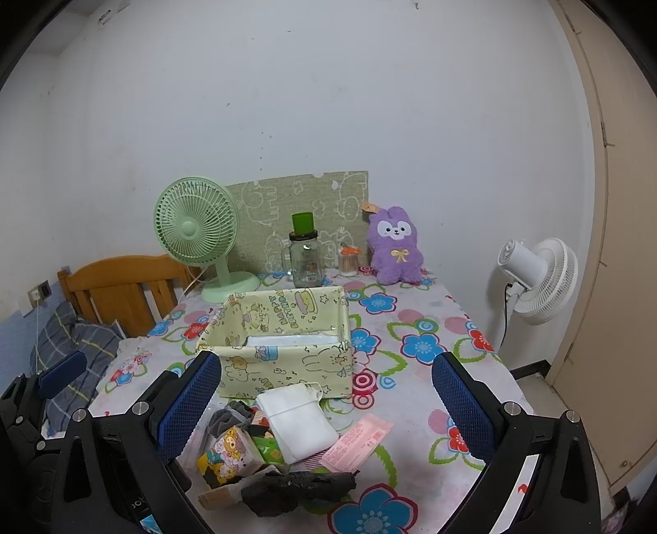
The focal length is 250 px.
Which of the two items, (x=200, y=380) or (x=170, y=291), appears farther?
(x=170, y=291)

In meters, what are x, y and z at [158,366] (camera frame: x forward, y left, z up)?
(0.382, 0.317, -0.159)

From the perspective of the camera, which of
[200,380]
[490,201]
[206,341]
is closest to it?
[200,380]

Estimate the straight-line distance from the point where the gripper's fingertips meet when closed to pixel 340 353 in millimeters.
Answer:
155

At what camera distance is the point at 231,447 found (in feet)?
0.665

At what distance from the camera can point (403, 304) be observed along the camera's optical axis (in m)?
0.527

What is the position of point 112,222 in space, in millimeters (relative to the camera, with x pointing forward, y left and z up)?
(694, 826, 230)

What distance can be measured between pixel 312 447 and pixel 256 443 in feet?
0.214

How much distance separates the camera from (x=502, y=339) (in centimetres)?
68.9

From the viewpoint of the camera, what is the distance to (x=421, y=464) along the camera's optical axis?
207mm

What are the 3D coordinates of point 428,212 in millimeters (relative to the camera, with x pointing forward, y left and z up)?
(700, -306, 208)

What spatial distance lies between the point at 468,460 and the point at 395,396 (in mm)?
137

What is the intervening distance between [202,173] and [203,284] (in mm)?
348

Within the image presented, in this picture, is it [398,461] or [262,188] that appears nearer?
[398,461]

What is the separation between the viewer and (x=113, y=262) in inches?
28.69

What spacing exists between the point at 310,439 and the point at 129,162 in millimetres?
973

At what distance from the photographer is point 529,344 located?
3.049 ft

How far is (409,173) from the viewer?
0.656 m

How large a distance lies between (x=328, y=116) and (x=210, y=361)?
703 mm

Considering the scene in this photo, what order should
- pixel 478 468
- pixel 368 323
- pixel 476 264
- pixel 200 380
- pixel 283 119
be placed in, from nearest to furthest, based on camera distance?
pixel 200 380 → pixel 478 468 → pixel 368 323 → pixel 283 119 → pixel 476 264

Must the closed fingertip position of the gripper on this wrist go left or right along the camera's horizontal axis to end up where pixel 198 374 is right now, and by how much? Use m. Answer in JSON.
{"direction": "left", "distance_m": 0.052}

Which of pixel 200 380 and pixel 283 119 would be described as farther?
pixel 283 119

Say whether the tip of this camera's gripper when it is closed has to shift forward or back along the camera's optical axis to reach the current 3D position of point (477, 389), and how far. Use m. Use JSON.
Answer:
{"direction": "back", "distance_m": 0.054}

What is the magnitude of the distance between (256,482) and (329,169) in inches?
27.56

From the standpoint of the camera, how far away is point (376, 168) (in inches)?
25.76

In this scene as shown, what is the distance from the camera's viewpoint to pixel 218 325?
1.139 feet

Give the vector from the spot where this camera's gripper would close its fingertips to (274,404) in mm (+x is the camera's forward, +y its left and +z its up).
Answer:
(120, 58, -98)
